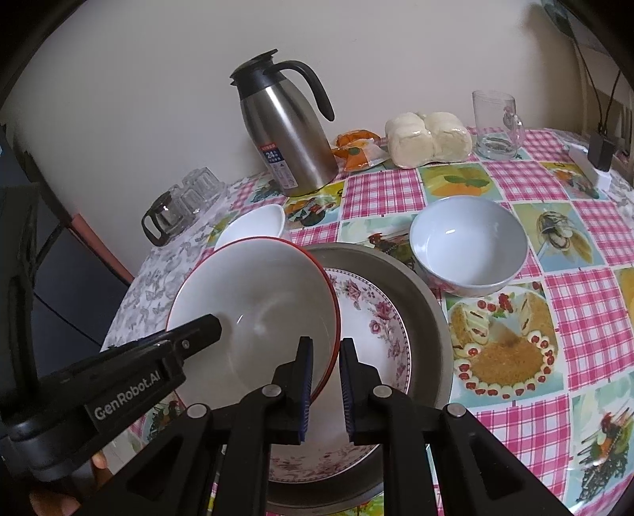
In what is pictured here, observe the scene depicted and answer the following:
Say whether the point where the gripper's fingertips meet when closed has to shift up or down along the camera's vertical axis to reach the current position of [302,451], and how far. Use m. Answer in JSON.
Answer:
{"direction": "down", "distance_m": 0.087}

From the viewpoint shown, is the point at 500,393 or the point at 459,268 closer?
the point at 500,393

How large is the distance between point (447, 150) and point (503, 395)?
1.167 ft

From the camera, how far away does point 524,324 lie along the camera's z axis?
163mm

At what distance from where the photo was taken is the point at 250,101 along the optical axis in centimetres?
31.0

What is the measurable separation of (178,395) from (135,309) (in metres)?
0.494

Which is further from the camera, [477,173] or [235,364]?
[477,173]

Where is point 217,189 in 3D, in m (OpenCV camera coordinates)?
(-0.287, -0.248, 0.597)

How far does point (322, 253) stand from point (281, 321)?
0.091 m

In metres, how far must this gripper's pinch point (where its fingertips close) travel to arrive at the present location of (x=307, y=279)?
0.039

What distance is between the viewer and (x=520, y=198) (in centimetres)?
23.8

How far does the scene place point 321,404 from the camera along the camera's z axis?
0.171m

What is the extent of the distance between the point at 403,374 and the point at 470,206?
0.600ft

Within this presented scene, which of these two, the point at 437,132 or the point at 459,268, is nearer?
the point at 459,268

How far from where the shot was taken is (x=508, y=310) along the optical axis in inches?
6.99

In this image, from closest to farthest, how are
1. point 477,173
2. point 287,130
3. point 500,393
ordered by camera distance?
1. point 500,393
2. point 477,173
3. point 287,130

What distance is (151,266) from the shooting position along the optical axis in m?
0.552

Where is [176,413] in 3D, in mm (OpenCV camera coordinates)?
(-187, 173, 239)

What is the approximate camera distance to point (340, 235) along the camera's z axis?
32.3 cm

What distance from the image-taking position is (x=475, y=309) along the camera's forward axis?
0.195m

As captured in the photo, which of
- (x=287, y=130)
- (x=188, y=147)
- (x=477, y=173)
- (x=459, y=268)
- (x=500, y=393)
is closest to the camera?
(x=500, y=393)

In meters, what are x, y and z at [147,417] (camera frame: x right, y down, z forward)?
(-0.255, 0.201, 0.246)

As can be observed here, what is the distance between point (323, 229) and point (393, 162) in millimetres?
170

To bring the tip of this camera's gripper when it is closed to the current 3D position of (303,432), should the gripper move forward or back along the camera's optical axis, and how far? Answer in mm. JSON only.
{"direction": "back", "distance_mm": 62}

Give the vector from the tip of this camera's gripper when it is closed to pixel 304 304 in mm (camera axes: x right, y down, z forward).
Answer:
(-12, -21, 26)

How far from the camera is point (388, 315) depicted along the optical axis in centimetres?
17.3

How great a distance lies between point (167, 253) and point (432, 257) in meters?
0.614
